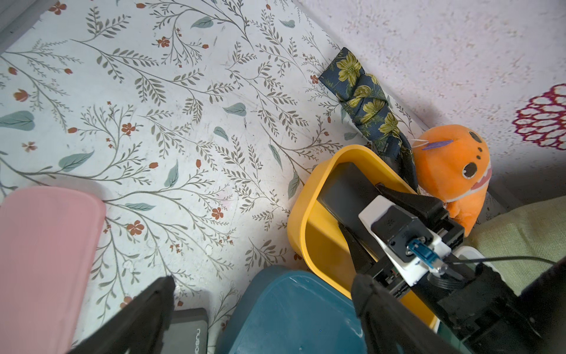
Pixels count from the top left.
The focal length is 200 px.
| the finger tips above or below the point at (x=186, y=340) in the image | above |
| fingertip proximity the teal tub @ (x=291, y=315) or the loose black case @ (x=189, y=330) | loose black case |
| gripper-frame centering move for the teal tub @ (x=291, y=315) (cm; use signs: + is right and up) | (2.9, -18.2) |
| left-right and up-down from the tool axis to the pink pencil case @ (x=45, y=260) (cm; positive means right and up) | (-20.5, -6.0) |
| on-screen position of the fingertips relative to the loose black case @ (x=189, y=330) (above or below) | above |
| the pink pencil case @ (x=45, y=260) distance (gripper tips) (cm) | 22.4 |
